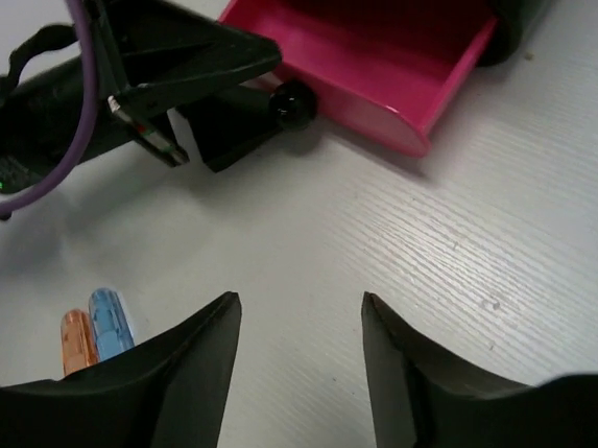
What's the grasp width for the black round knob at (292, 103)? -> 2.9 centimetres
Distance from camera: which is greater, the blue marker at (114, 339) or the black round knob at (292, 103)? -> The blue marker
